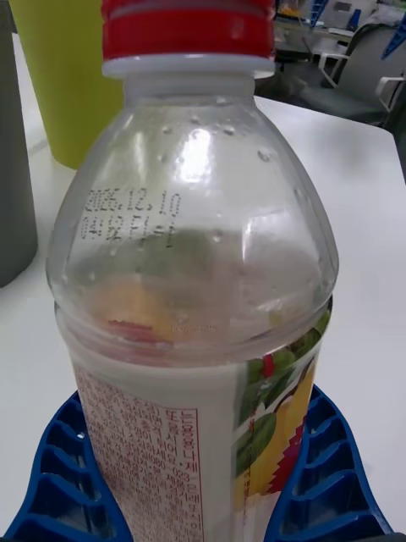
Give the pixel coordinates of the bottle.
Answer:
[194, 279]

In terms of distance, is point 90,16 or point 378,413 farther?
point 90,16

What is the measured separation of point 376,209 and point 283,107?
440 mm

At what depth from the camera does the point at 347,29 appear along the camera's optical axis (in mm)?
2558

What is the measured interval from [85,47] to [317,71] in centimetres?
286.3

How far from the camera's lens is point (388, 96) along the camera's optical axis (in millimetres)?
1970

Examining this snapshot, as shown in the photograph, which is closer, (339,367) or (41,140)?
(339,367)

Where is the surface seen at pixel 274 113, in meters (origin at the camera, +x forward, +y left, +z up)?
(0.774, -0.170, 0.372)

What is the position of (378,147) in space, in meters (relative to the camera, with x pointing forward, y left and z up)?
(0.711, -0.381, 0.270)

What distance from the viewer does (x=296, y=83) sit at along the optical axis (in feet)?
9.961

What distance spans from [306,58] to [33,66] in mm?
3114

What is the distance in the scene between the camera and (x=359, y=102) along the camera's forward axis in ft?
7.211

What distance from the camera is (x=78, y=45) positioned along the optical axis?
0.361m

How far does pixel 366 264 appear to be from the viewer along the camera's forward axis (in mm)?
415

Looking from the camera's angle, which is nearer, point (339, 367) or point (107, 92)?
point (339, 367)

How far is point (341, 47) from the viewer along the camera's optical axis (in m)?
2.494

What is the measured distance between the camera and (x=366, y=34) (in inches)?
82.04
